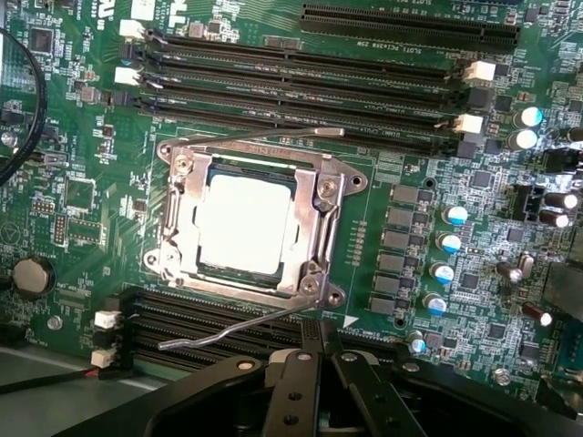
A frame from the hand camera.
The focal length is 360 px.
the green motherboard located at (x=82, y=196) camera range (cm) ... 18.6
the point at (x=444, y=18) z-depth (cm) ... 14.4
the cpu located at (x=246, y=223) depth (from camera) (cm) ... 16.7
dist the green motherboard located at (x=82, y=196) to the cpu located at (x=246, y=223) (cm) ... 9.2
the point at (x=431, y=344) depth value (cm) ... 16.6
